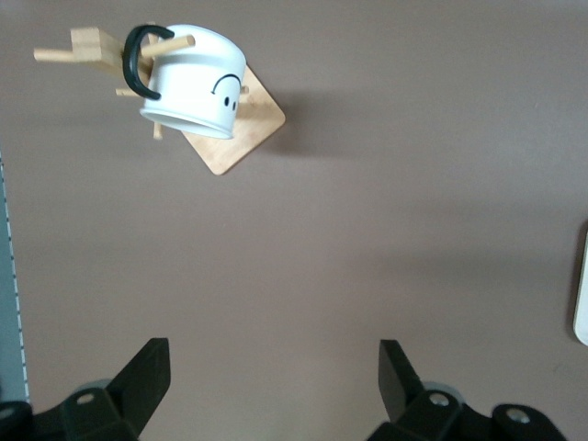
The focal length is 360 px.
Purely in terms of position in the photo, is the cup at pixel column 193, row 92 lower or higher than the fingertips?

Higher

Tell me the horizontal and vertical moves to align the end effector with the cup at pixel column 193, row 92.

Left: 8.5 centimetres / up: 16.9 centimetres

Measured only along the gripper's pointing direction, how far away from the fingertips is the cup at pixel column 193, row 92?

17.7 centimetres

